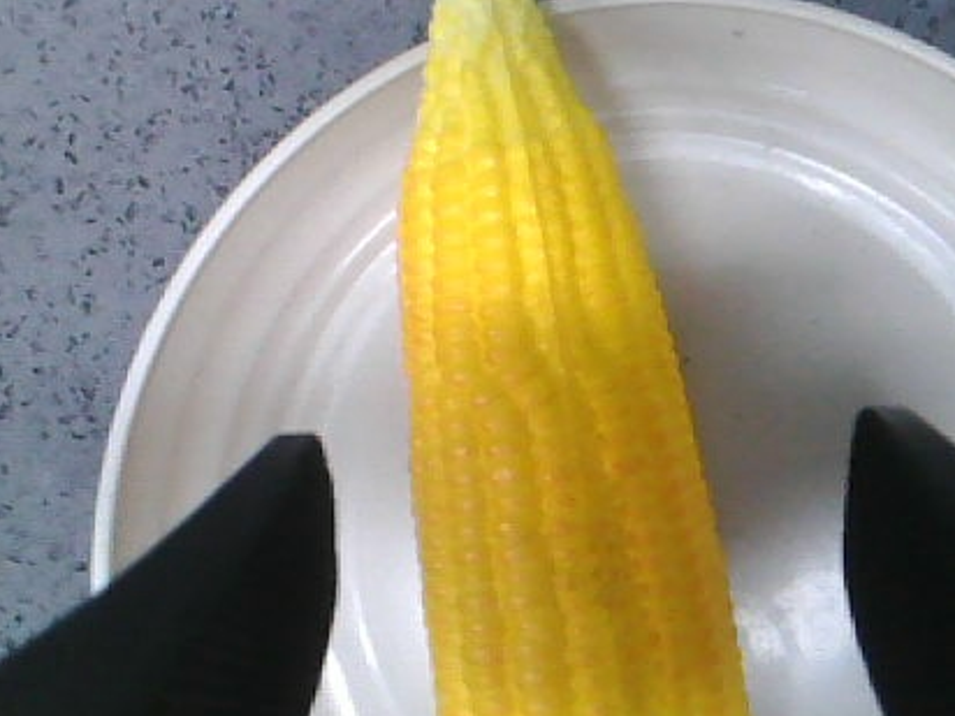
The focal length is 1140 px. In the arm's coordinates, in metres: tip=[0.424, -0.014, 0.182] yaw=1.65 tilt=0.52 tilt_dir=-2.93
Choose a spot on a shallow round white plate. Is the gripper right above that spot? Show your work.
Shallow round white plate: pixel (877, 232)
Where the gripper would land: (603, 457)
Error right in the image ≈ 0.050 m
Error up in the image ≈ 0.039 m
Image right, in the arm's axes = (cos(yaw), sin(yaw)) = (cos(1.65), sin(1.65)) = (-0.079, 0.997)
Image up, in the arm's axes = (-sin(yaw), cos(yaw)) = (-0.997, -0.079)
Move = error right × image right + error up × image up = 0.050 × (-0.079, 0.997) + 0.039 × (-0.997, -0.079) = (-0.043, 0.047) m
Goal = tip + move = (0.424, -0.014) + (-0.043, 0.047) = (0.381, 0.033) m
Length of the move = √((-0.043)² + 0.047²) = 0.064 m
Lined up (within 0.02 m)? 0.064 ≥ 0.02, so no
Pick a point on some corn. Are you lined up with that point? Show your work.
Corn: pixel (573, 559)
Where the gripper would land: (603, 457)
Error right in the image ≈ -0.004 m
Error up in the image ≈ -0.015 m
Image right, in the arm's axes = (cos(yaw), sin(yaw)) = (cos(1.65), sin(1.65)) = (-0.079, 0.997)
Image up, in the arm's axes = (-sin(yaw), cos(yaw)) = (-0.997, -0.079)
Move = error right × image right + error up × image up = -0.004 × (-0.079, 0.997) + (-0.015) × (-0.997, -0.079) = (0.015, -0.003) m
Goal = tip + move = (0.424, -0.014) + (0.015, -0.003) = (0.439, -0.017) m
Length of the move = √(0.015² + (-0.003)²) = 0.015 m
Lined up (within 0.02 m)? 0.015 < 0.02, so yes
